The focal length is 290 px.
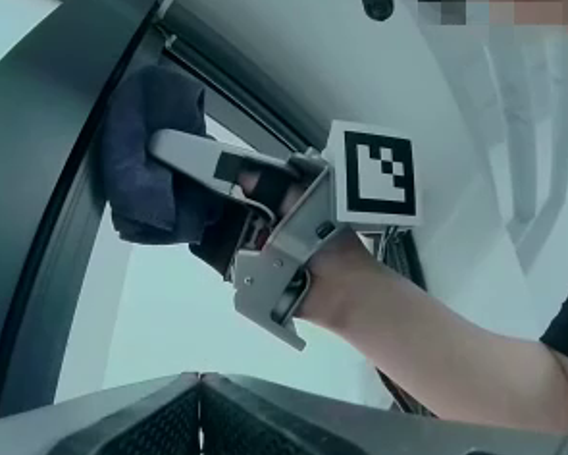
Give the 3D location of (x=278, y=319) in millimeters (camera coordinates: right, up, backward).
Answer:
(-2, -64, -202)

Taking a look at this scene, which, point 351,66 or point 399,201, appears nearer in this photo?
point 399,201

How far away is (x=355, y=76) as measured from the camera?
1.785 ft

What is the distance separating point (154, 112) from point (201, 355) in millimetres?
324

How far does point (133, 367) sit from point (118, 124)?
0.279 metres

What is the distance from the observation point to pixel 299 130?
49.5cm

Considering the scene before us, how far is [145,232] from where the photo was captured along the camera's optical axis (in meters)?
0.190

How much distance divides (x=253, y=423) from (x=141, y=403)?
1.34 inches

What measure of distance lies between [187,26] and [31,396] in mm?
441

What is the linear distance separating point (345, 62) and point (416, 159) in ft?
1.334

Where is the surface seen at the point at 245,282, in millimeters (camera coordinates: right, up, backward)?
(-25, -37, -194)

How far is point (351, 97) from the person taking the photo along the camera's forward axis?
22.95 inches

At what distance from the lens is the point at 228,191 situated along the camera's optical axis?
19.0cm

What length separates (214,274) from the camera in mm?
425

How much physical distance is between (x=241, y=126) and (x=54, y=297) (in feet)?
1.421

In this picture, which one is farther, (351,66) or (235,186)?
(351,66)

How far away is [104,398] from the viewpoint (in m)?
0.070

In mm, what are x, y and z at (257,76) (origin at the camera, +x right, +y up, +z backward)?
(-32, 233, -422)

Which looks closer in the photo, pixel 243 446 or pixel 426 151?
pixel 243 446

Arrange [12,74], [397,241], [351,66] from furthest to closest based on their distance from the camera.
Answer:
[397,241], [351,66], [12,74]

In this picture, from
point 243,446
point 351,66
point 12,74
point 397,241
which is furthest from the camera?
point 397,241

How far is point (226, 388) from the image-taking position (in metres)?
0.090

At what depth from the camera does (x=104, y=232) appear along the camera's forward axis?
301 millimetres
